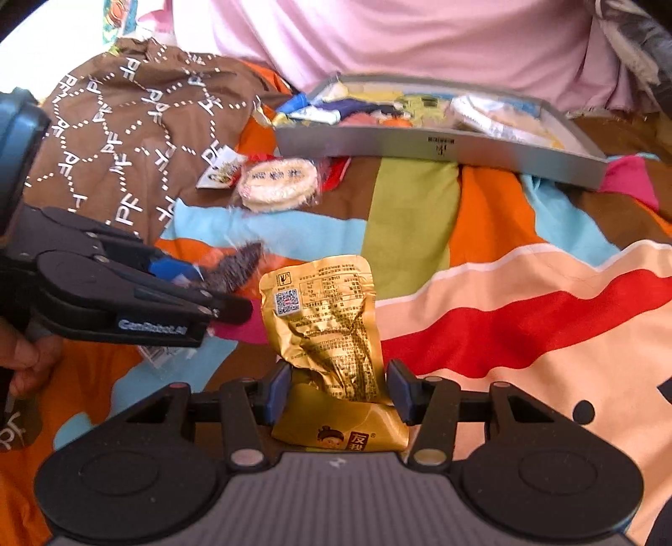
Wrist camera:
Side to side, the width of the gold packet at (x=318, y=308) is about 5.0 centimeters.
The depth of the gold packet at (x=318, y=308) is 14.5 centimeters.
